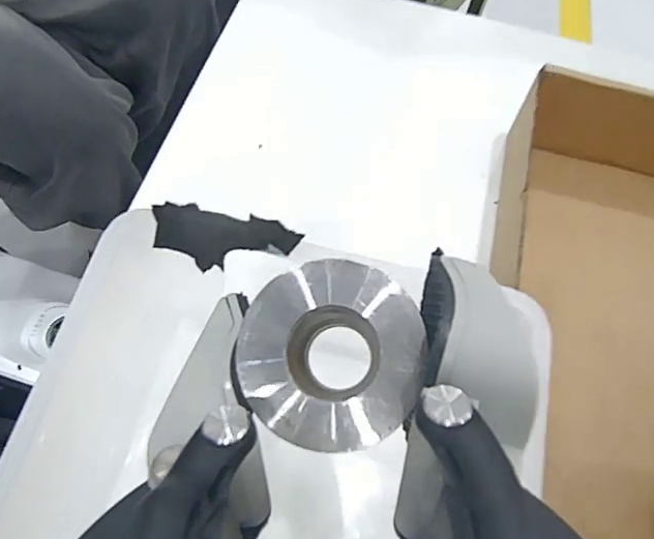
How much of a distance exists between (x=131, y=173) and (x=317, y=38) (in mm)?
255

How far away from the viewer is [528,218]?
0.344m

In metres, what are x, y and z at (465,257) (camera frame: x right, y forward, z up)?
(0.093, 0.334, 0.008)

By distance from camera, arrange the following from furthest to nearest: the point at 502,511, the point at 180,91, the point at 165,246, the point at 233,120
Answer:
the point at 180,91 → the point at 233,120 → the point at 165,246 → the point at 502,511

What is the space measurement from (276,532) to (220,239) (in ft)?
0.508

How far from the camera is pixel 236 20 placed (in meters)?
0.433

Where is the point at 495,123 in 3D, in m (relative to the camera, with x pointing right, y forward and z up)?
(0.132, 0.390, 0.116)

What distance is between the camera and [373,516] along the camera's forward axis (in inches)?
10.07

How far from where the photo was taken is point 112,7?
56.8 cm

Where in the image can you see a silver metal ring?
[273,381]

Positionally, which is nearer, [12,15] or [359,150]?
[359,150]

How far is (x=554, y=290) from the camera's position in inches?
12.54

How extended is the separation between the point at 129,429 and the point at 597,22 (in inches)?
67.36

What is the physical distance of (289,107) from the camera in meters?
0.390

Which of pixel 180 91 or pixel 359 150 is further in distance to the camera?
pixel 180 91

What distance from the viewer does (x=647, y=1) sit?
1.517m

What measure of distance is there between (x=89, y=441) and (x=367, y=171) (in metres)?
0.248

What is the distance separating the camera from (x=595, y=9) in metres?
1.472
